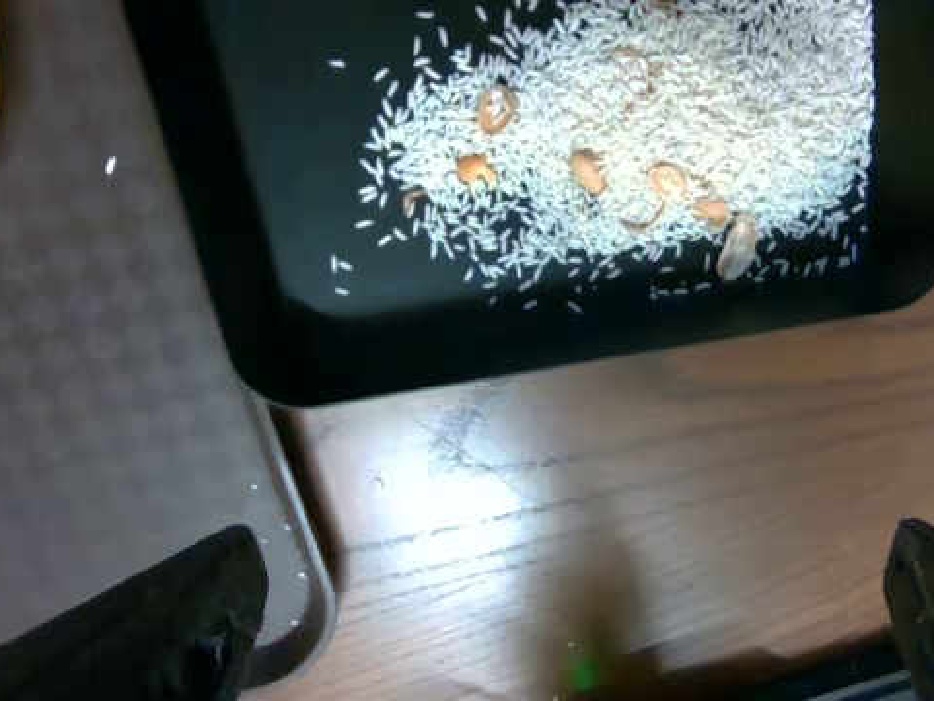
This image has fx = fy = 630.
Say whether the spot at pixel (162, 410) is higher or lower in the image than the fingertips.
higher
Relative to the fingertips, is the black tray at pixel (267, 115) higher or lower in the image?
higher
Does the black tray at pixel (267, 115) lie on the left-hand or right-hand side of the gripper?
left
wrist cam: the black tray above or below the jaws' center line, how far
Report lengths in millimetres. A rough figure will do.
52 mm up
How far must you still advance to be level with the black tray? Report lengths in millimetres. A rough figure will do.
around 182 mm
